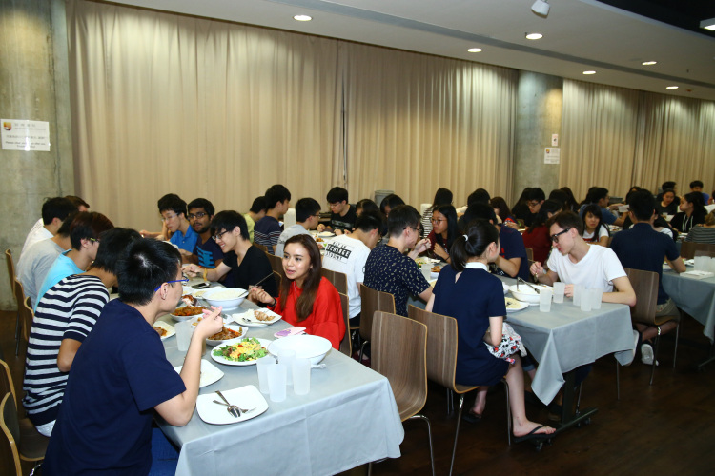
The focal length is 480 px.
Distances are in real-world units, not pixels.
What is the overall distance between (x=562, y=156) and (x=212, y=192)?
310 inches

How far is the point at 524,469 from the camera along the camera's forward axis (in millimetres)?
2623

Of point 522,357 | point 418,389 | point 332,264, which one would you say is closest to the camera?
point 418,389

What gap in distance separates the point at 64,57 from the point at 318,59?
3.41m

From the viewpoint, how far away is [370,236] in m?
3.77

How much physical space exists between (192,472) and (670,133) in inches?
590

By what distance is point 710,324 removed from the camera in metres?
3.76

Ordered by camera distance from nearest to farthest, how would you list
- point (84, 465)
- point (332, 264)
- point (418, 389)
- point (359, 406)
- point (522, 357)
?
1. point (84, 465)
2. point (359, 406)
3. point (418, 389)
4. point (522, 357)
5. point (332, 264)

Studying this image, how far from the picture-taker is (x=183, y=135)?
20.7 feet

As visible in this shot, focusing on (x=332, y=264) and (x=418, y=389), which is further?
(x=332, y=264)

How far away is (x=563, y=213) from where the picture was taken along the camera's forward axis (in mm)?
3244

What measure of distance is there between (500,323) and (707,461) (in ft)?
4.86

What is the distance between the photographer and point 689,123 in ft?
43.7

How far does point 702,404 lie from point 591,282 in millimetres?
1191

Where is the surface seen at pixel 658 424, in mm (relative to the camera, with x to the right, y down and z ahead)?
(1961, 1215, 3109)

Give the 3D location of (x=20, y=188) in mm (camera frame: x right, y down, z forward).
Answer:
(-3567, -530, 5047)

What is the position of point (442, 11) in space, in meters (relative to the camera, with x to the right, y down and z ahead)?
(0.96, -2.55, 5.38)

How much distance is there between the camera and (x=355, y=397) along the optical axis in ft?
6.09

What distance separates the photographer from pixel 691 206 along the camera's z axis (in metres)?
6.26

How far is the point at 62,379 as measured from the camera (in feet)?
6.76

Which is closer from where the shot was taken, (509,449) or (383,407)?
(383,407)

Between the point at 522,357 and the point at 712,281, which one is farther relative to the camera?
the point at 712,281

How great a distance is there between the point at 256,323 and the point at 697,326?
4.88m
